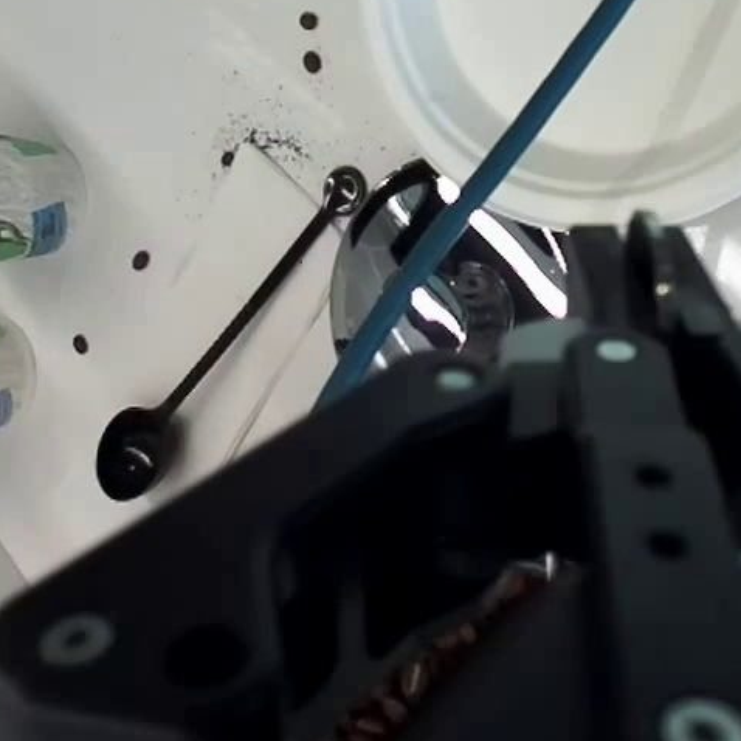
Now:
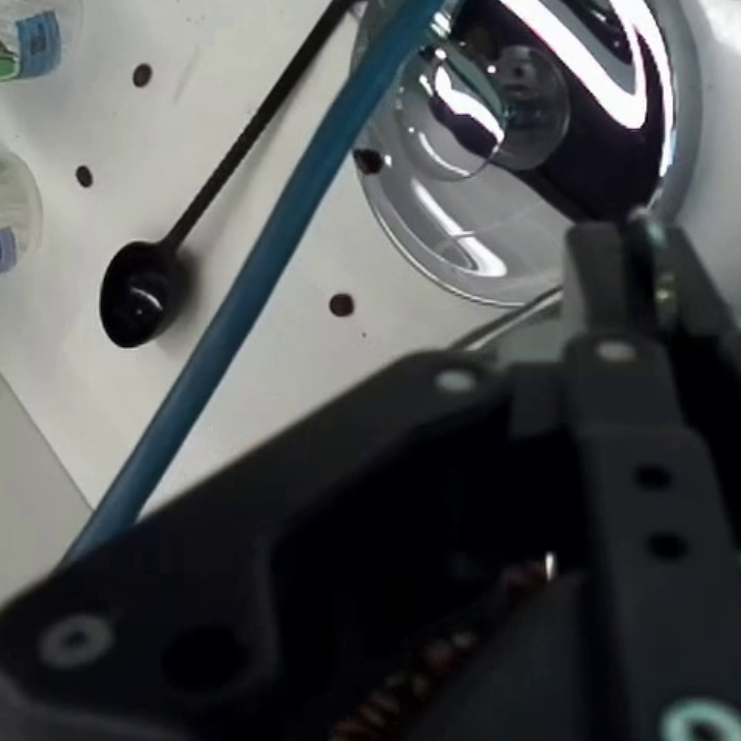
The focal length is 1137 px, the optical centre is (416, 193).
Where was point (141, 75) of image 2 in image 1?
[140, 260]
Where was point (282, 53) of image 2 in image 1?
[272, 252]
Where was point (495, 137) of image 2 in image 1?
[458, 338]
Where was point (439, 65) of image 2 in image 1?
[411, 278]
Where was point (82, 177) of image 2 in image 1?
[78, 345]
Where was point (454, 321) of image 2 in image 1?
hidden
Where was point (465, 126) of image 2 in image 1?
[434, 330]
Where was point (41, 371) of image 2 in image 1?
[26, 518]
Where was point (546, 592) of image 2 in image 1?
on the gripper
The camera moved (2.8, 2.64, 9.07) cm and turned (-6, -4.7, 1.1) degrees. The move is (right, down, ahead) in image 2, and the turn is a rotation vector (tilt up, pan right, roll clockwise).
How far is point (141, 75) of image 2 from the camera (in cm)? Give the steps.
Match in image 1: (140, 260)
Lens distortion: small
With the camera's turn undone = (140, 260) rotated by (6, 4.7, -1.1) degrees = (237, 145)
Shift in x = 237 − 141 = 96 px
Pixels from centre = 237 − 416 = -179 px
Depth = (focal length × move right − pixels from centre × move ahead) / shift = (1137 × 2.8 − (-179) × 9.07) / 96 = (3183.6 − (-1623.53)) / 96 = 4807.13 / 96 = 50.1 cm
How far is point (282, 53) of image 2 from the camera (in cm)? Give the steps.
Match in image 1: (272, 252)
Lens distortion: small
With the camera's turn undone = (272, 252) rotated by (6, 4.7, -1.1) degrees = (366, 135)
Shift in x = 366 − 282 = 84 px
Pixels from centre = 366 − 416 = -50 px
Depth = (focal length × move right − pixels from centre × move ahead) / shift = (1137 × 2.8 − (-50) × 9.07) / 84 = (3183.6 − (-453.5)) / 84 = 3637.1 / 84 = 43.3 cm
